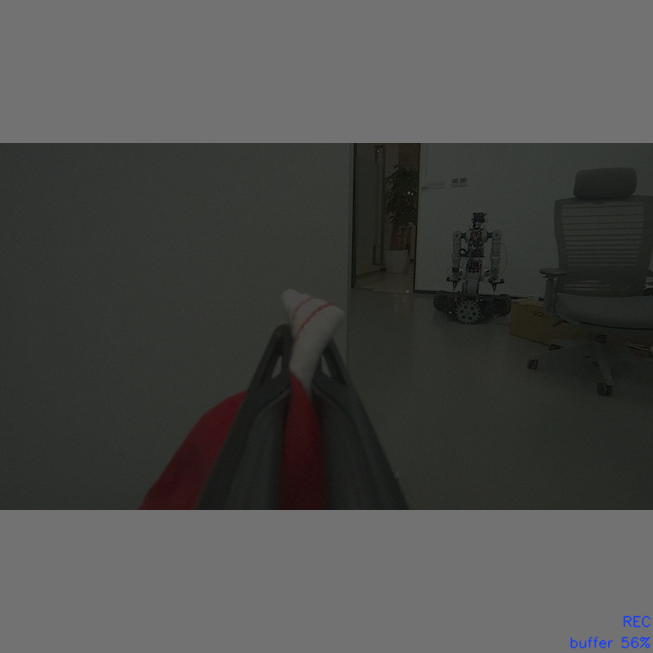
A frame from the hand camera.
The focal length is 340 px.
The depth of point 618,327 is 1.5 m.
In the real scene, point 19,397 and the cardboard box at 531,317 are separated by 2.5 m, point to point.
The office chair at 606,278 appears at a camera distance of 1.8 m.
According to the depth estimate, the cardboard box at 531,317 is 2.3 m from the camera.
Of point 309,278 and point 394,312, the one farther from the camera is point 394,312.
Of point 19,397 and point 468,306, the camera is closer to point 19,397.
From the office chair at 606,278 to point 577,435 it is 0.9 m.
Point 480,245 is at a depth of 2.8 m.
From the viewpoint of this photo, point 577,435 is 1.4 m away.
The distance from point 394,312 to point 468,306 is 0.6 m.
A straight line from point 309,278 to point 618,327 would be 1.5 m long.
